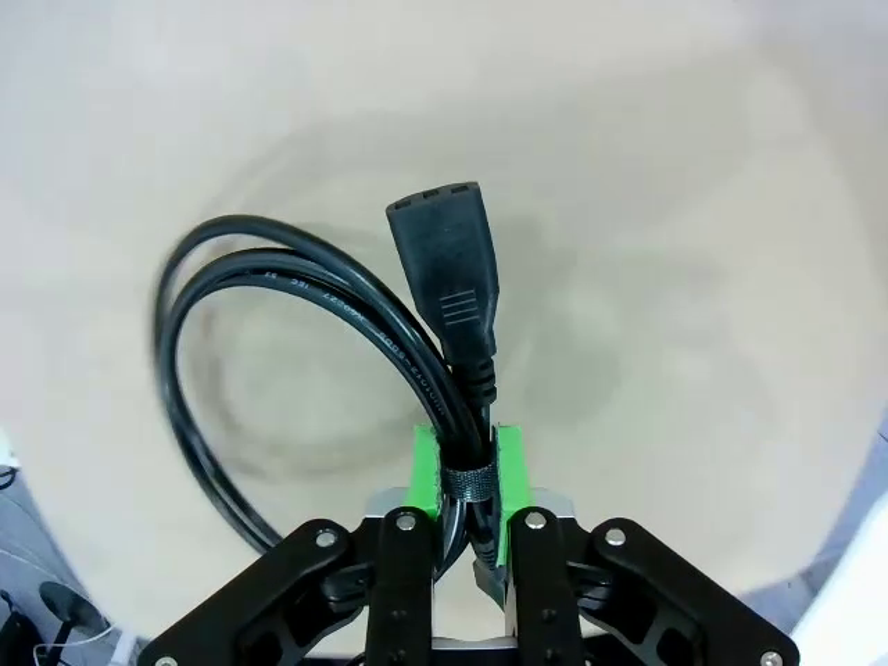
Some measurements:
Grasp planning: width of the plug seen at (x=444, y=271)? 2.0 centimeters
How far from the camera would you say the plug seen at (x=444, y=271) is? 11.8 centimeters
